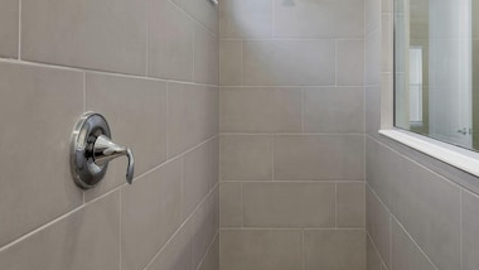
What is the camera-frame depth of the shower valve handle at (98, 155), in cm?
73.7
